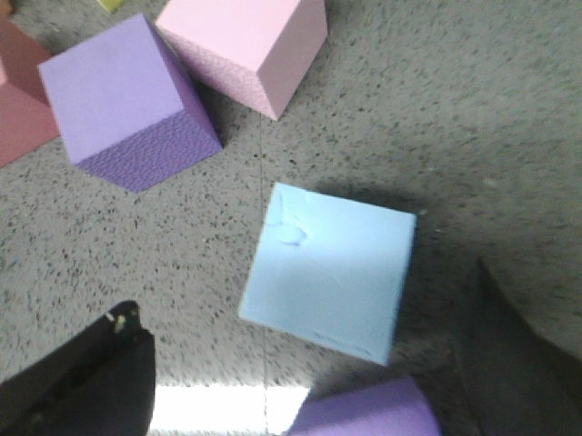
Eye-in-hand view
farther object (pixel (185, 44) | pixel (232, 92)) = pixel (232, 92)
pixel (158, 94) camera depth = 21.1 centimeters
camera range to pixel (415, 392) = 18.1 centimeters
pixel (336, 135) camera distance = 25.7 centimeters
depth reading for pixel (434, 241) = 23.6 centimeters
